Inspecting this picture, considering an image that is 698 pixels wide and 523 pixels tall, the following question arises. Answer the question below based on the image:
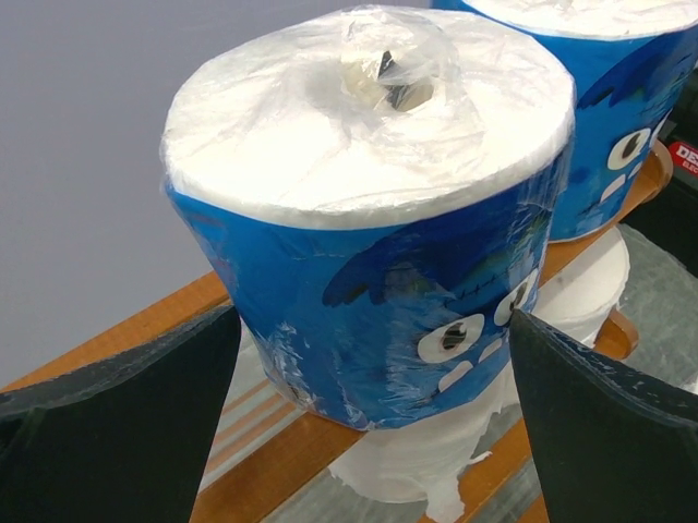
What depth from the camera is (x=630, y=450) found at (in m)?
0.07

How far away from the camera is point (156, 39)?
36.9cm

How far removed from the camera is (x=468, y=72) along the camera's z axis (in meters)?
0.12

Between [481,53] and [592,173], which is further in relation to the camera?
[592,173]

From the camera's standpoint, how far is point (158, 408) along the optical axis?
103 mm

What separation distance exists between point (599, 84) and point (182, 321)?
185mm

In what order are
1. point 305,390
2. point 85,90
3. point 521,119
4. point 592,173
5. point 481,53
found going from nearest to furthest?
point 521,119 < point 481,53 < point 305,390 < point 592,173 < point 85,90

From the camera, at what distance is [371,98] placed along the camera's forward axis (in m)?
0.12

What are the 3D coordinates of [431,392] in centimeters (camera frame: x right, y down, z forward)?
(2.7, 4.2, 14.9)

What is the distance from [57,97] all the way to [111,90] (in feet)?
0.12

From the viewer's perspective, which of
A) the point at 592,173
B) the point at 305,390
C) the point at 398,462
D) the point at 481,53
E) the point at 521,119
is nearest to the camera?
the point at 521,119

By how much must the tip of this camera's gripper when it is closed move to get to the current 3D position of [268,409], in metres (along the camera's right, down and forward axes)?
(-0.038, 0.039, 0.037)

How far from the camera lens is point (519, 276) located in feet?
0.41

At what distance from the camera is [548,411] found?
109 millimetres

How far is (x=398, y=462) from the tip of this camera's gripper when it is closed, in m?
0.10

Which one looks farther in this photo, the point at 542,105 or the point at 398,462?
the point at 398,462

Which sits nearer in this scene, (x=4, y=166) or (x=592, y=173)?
(x=592, y=173)

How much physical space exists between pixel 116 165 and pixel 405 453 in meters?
0.35

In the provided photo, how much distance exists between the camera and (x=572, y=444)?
0.311 feet

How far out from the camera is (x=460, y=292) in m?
0.12

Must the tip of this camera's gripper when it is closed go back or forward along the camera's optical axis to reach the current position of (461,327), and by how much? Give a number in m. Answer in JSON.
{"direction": "back", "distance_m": 0.022}

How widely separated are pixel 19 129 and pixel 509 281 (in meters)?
0.39

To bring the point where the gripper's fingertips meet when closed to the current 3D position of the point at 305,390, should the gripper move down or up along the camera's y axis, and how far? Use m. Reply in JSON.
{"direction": "down", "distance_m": 0.023}

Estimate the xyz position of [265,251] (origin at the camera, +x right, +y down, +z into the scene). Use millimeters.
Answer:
(-18, -2, 105)

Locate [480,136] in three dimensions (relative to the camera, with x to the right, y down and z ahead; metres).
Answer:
(0.030, -0.028, 0.104)

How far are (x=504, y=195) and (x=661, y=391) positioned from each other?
0.05 meters

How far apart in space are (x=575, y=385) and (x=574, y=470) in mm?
18
